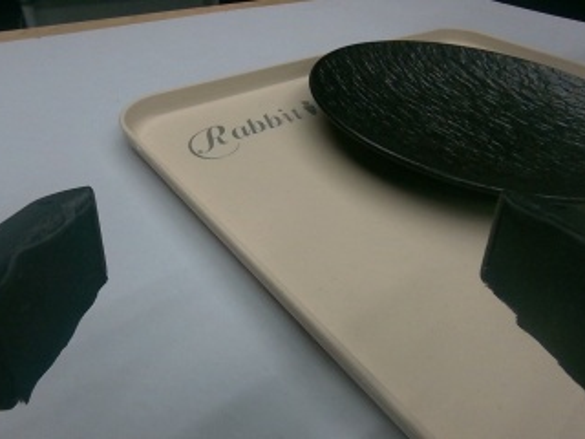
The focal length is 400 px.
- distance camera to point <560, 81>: 32.1 cm
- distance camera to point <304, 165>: 23.6 cm
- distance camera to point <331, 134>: 26.6 cm
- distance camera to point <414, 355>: 14.8 cm
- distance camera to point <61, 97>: 28.6 cm
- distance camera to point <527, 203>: 7.4 cm
